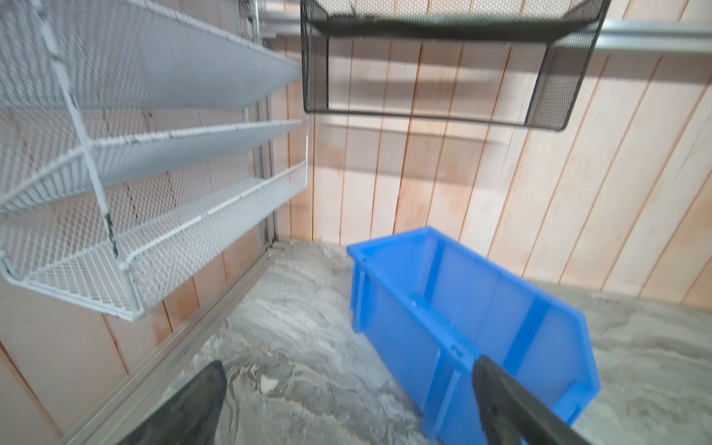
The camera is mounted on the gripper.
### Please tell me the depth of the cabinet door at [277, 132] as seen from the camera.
This photo doesn't show any cabinet door.

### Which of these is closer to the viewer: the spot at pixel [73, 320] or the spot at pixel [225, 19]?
I'd say the spot at pixel [73, 320].

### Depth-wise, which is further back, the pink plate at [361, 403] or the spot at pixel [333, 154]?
This image doesn't seem to have a pink plate in it.

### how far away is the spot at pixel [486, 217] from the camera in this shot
Its depth is about 499 mm.

